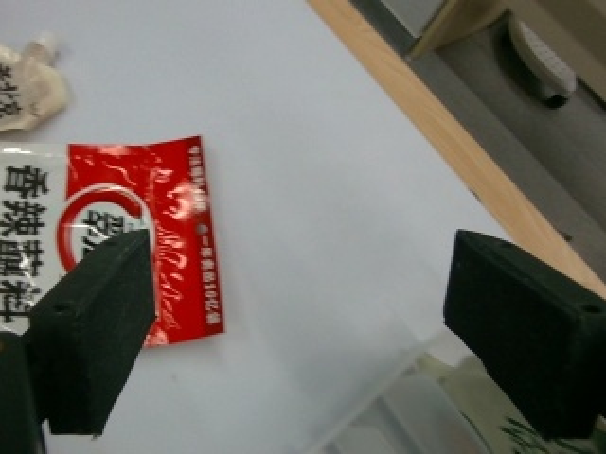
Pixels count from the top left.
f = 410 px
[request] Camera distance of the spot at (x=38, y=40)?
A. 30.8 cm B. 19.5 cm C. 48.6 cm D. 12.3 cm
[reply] A
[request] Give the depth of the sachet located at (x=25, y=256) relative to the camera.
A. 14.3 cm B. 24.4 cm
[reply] B
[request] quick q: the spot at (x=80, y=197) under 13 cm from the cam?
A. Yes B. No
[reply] B
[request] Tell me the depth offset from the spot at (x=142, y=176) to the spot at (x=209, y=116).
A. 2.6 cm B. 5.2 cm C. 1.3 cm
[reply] B
